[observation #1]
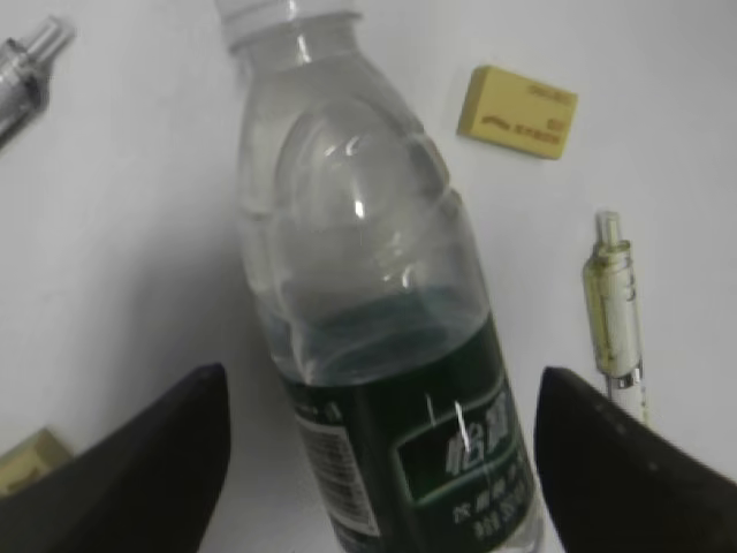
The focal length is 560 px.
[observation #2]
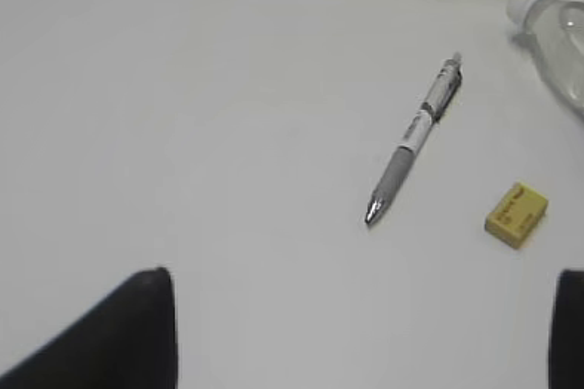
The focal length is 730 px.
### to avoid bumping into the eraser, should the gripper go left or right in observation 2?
Left

